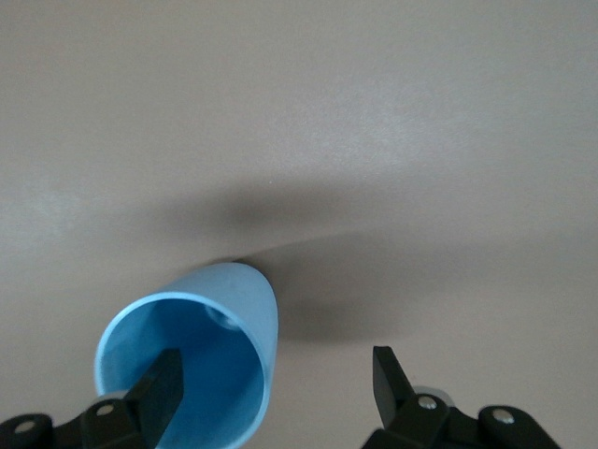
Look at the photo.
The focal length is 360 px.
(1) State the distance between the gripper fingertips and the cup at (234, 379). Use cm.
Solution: 5.6 centimetres
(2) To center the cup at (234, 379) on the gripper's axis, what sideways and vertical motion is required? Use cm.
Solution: left 2.7 centimetres, down 3.2 centimetres
